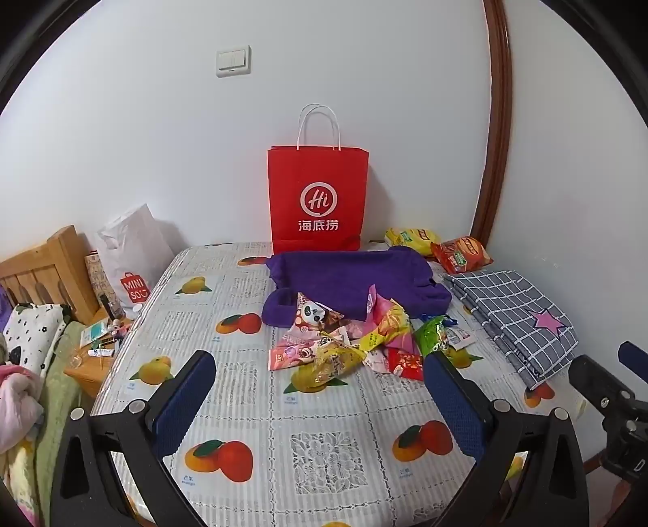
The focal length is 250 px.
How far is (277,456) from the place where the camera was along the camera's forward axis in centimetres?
22.8

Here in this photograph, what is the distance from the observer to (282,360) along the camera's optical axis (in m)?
0.339

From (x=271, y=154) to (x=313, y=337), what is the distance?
0.388 metres

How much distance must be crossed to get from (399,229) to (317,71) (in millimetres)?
498

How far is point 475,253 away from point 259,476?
0.702 m

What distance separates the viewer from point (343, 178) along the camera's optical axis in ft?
1.738

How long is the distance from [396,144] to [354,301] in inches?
18.20

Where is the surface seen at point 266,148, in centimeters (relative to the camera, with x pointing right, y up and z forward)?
(-13.9, 34.2, 56.8)

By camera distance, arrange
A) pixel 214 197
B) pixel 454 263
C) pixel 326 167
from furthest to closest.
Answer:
1. pixel 214 197
2. pixel 454 263
3. pixel 326 167

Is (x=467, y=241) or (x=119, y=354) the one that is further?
(x=467, y=241)

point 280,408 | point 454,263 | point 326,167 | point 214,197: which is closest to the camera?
point 280,408

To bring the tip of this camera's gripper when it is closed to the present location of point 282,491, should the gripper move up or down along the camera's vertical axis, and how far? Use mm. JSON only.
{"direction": "down", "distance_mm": 188}

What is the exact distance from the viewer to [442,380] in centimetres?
8.8

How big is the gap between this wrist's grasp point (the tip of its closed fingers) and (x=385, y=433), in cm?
21.1

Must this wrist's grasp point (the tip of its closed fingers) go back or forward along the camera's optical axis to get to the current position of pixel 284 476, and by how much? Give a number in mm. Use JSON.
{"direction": "forward", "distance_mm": 77}

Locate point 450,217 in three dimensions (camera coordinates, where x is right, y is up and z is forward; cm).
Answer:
(44.5, 21.9, 74.9)

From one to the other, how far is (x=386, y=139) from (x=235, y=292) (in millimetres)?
553

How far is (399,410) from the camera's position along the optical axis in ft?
0.927

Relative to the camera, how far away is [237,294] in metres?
0.493

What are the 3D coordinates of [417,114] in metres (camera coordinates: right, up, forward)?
(0.272, 0.468, 0.545)

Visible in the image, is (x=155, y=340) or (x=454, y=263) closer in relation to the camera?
(x=155, y=340)

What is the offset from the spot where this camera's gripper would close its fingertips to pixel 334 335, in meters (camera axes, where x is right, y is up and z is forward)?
(0.022, -0.045, 0.232)

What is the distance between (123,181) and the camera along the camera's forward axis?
52.8cm

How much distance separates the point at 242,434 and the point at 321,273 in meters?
0.382

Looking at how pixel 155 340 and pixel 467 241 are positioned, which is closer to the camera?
pixel 155 340

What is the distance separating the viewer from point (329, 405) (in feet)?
0.957

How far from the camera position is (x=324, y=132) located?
1.844 ft
